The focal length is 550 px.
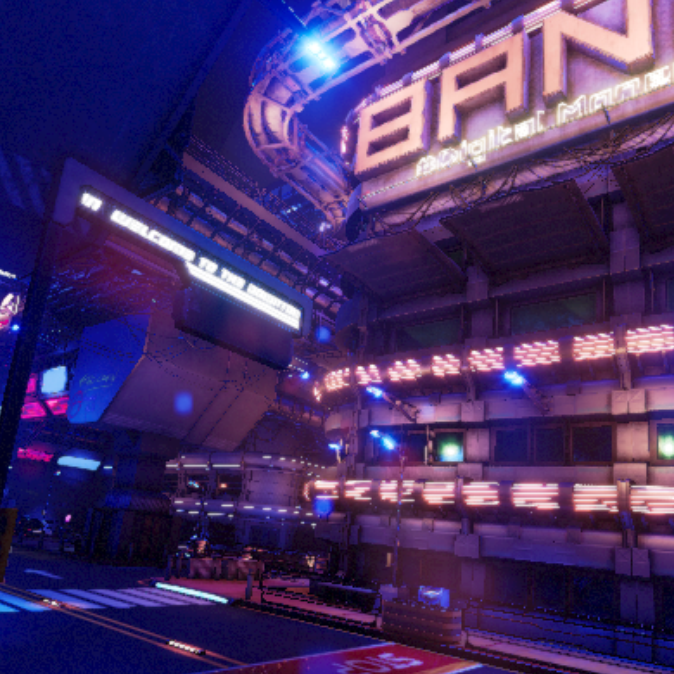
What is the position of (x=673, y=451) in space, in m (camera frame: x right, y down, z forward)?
(9.98, 3.51, 16.40)

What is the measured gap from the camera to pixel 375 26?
26025mm

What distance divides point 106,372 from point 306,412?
621 inches

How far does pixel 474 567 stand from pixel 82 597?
13035 millimetres

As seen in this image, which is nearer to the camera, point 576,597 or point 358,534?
point 576,597

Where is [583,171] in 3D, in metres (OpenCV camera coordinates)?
(8.66, -5.64, 20.72)

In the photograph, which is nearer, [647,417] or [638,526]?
[638,526]

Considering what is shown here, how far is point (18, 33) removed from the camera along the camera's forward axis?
26.6ft

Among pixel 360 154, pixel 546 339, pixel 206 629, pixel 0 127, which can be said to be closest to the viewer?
pixel 0 127

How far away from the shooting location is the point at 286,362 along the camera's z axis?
35.3 feet

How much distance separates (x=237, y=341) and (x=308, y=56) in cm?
2276

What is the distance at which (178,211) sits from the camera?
2870cm

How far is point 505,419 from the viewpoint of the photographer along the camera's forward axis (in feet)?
63.0

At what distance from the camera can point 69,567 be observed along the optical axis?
24.5m

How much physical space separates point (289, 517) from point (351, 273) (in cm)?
3307

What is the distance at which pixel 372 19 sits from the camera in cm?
2596

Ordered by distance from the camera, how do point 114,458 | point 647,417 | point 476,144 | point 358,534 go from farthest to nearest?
point 114,458
point 476,144
point 358,534
point 647,417

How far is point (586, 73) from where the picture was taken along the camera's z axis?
68.1 feet

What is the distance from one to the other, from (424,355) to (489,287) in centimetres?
351

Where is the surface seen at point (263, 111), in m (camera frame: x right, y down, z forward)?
(-4.03, -11.88, 31.63)

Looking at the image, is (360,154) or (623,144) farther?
(360,154)

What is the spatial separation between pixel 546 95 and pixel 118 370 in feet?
78.4

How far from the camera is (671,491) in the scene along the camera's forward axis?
14.7 m
